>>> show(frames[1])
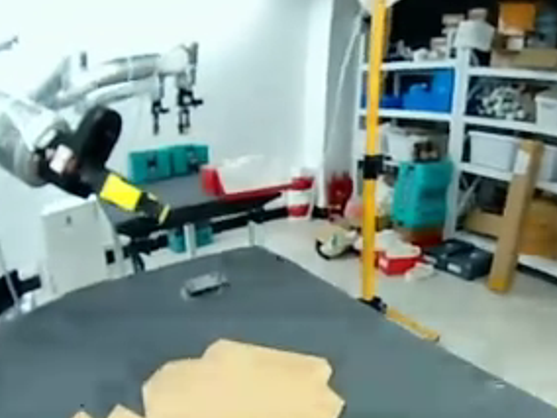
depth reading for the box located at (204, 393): 0.49m
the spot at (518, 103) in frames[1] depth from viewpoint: 2.33m
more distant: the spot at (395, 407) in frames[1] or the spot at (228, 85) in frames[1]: the spot at (228, 85) in frames[1]
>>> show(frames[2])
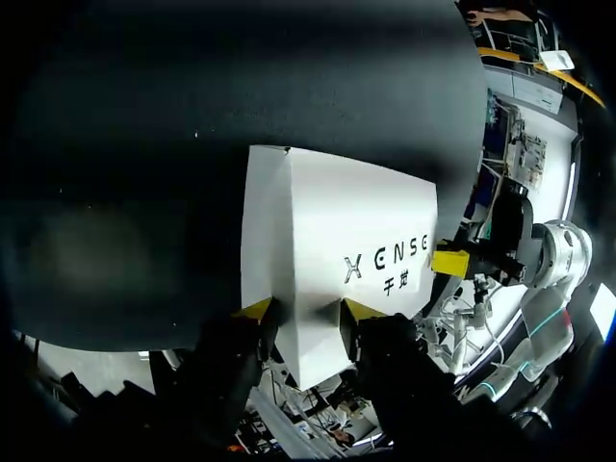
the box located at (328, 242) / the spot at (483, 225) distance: 1.78m
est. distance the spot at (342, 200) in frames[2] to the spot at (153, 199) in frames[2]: 0.11m
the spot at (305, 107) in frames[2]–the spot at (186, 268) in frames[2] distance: 0.14m
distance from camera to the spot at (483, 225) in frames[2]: 1.20m
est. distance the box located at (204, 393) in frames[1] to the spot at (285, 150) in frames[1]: 3.48m
